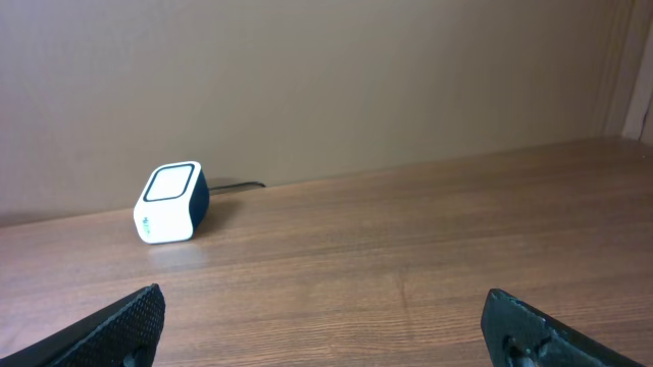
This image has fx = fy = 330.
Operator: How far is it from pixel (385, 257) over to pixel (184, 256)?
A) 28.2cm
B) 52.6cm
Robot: A)
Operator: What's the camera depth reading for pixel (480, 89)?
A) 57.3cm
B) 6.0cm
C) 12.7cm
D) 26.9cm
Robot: A)
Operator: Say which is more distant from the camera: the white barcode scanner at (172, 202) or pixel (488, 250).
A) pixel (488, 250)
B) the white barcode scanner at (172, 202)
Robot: B)
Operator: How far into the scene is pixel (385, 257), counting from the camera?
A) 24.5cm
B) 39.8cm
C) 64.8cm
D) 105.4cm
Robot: B)
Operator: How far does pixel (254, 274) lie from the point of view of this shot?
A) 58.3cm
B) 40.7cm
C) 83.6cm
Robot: B)
